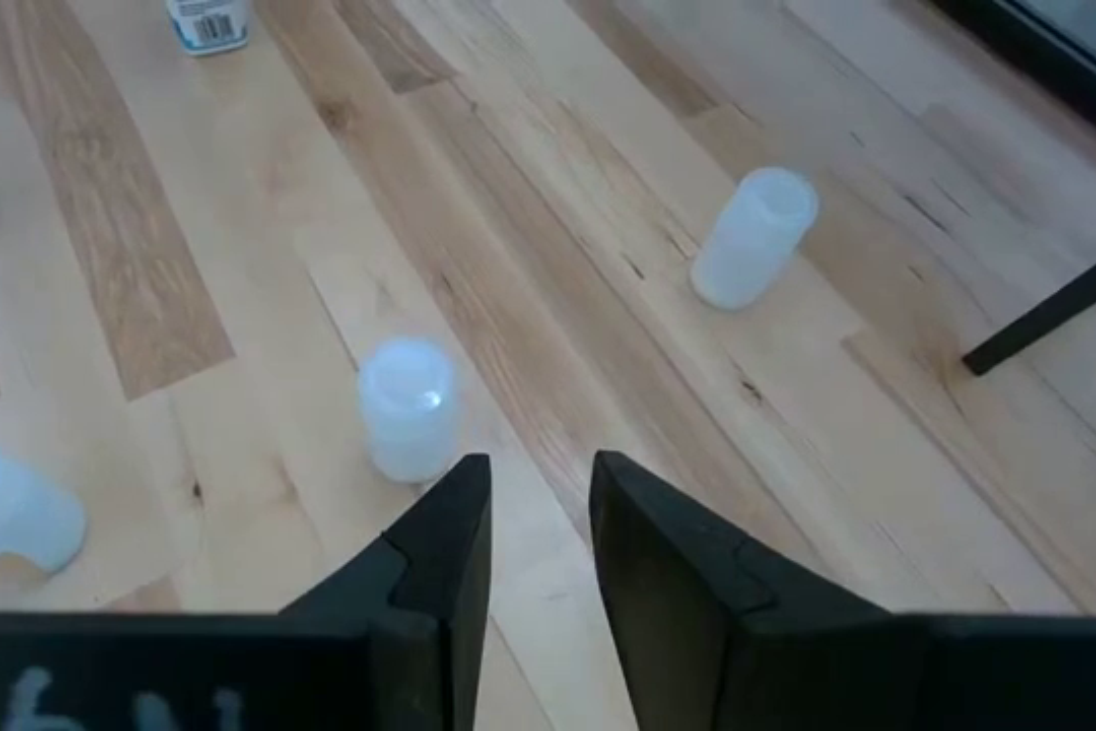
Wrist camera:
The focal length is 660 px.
### Check whether the width of the small translucent bottle at 406,384 is under 3 in.
[A] Yes
[B] No
[A] Yes

